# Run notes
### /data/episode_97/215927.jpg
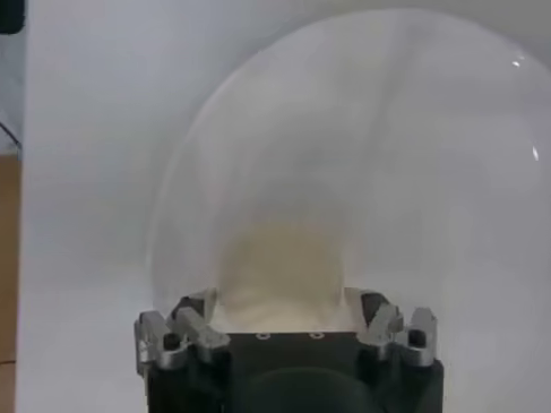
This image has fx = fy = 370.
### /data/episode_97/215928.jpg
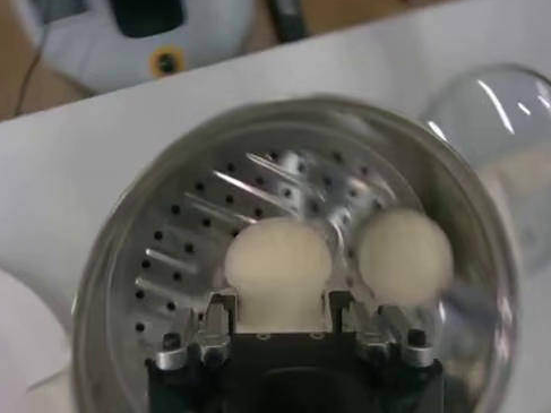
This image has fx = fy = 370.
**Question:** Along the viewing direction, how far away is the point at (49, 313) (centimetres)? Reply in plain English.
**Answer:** The depth is 38 cm.

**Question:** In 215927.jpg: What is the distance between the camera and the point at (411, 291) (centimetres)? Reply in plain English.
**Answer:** 26 cm from the camera.

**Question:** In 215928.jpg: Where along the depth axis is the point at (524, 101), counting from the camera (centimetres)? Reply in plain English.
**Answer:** Its depth is about 54 cm.

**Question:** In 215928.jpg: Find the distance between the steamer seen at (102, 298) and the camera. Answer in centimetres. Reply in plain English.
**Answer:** The depth is 24 cm.

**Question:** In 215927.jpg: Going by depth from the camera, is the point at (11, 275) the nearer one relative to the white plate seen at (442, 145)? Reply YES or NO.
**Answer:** NO

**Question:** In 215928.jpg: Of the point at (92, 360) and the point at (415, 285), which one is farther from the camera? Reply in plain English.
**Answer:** The point at (415, 285) is the farther one.

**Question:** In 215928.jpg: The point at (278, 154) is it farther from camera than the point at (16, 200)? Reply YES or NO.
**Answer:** NO

